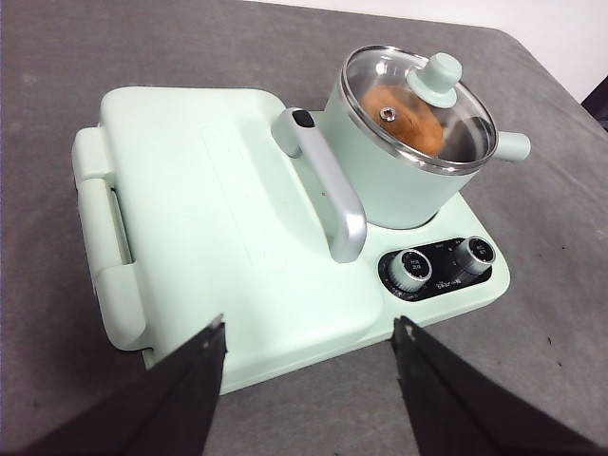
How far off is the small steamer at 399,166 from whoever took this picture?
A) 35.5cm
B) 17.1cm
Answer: A
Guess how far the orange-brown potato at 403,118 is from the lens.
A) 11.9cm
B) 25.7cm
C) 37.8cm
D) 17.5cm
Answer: C
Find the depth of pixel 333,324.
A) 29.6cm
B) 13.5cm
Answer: A
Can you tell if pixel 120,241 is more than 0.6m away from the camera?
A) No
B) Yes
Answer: A
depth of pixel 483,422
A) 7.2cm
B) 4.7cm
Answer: A
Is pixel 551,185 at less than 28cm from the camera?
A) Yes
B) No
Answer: B
